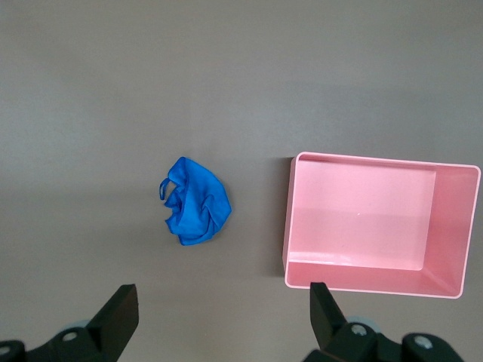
Could you tell me how far to the left or right the cloth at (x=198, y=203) is from the fingers in mm? 73 to the left
How far to go forward till I'm level with the cloth in mm? Leave out the unit. 414
